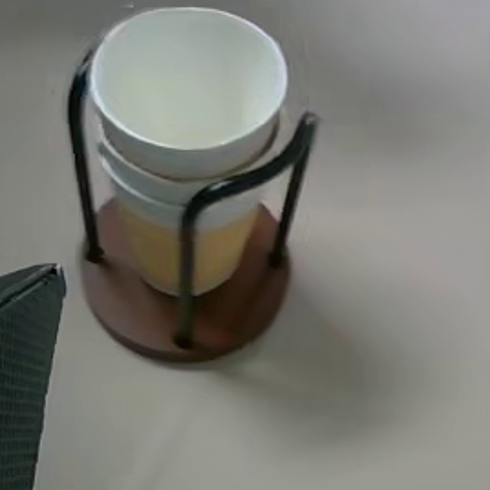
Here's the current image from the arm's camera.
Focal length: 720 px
Measure the width of the cup near <187, 92> from the image.
A) 4 centimeters
B) 7 centimeters
B
What's farther from the viewpoint: the cup near <187, 92> or the holder?
A) the holder
B) the cup
A
